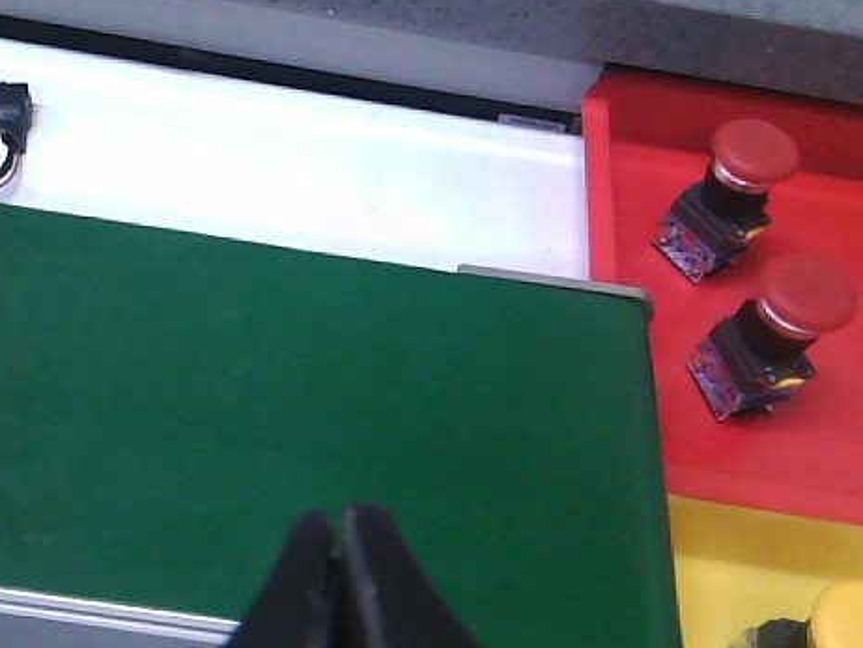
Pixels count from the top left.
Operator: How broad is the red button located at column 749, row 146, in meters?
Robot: 0.036 meters
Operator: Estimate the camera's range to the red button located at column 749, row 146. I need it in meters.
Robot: 0.409 meters
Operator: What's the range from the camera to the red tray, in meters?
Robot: 0.410 meters
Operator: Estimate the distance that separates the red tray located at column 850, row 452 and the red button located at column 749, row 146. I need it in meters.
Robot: 0.142 meters
